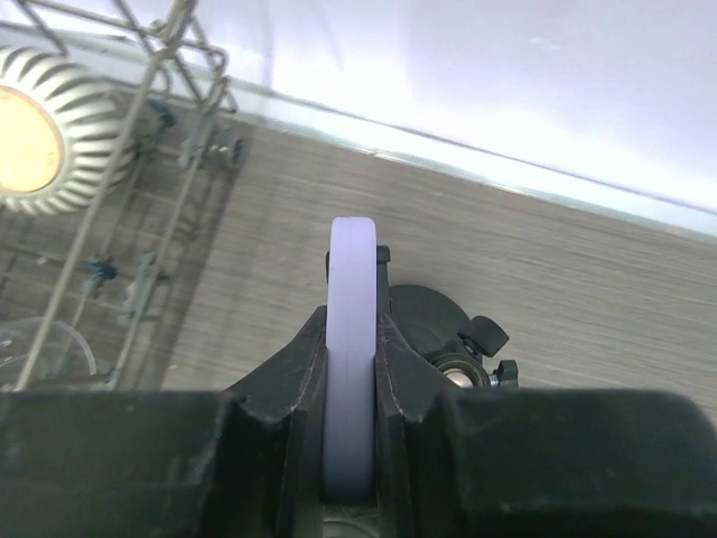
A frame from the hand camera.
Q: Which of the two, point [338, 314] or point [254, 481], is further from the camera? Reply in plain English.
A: Point [338, 314] is further.
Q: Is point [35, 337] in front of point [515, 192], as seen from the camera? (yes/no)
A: Yes
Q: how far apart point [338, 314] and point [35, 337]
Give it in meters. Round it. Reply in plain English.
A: About 0.25 m.
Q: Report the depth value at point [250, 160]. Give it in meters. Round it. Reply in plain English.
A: I'd estimate 0.38 m.
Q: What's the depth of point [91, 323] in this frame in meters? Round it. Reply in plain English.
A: Point [91, 323] sits about 0.35 m away.
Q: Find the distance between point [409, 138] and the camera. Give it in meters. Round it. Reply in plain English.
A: 0.39 m from the camera.
